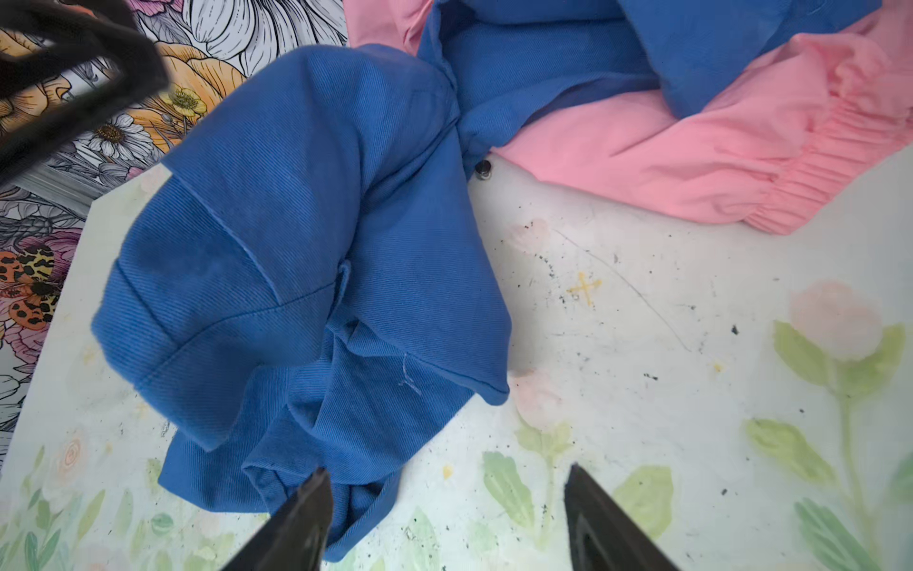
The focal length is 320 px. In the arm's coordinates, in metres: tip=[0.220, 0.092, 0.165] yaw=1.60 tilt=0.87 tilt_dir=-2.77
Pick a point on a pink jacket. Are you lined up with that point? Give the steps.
Pink jacket: pixel (813, 115)
Where the gripper would land if it went straight down: (523, 444)
Error right in the image ≈ 0.173 m
Error up in the image ≈ 0.156 m
Image right, in the arm's axes = (cos(yaw), sin(yaw)) = (cos(1.60), sin(1.60)) = (-0.029, 1.000)
Image up, in the arm's axes = (-sin(yaw), cos(yaw)) = (-1.000, -0.029)
Move = error right · image right + error up · image up = 0.173 · (-0.029, 1.000) + 0.156 · (-1.000, -0.029) = (-0.161, 0.168) m
Target = tip + move = (0.220, 0.092) + (-0.161, 0.168) = (0.059, 0.260) m
Distance to move = √((-0.161)² + 0.168²) = 0.233 m
Lined up (within 0.02 m)? 0.233 ≥ 0.02, so no
